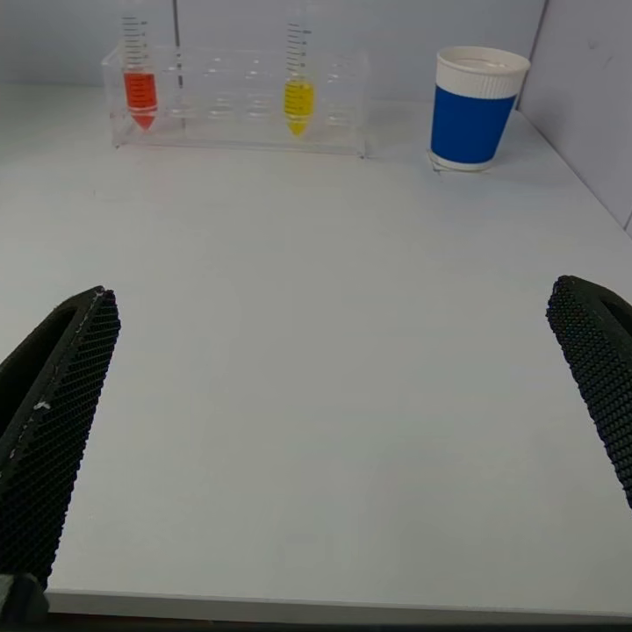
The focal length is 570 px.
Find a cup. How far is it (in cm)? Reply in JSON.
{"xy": [482, 73], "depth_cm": 45.4}
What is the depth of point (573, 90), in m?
0.541
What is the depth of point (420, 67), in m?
0.651
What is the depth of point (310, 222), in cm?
43.3
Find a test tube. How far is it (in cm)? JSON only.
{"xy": [139, 89], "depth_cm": 51.2}
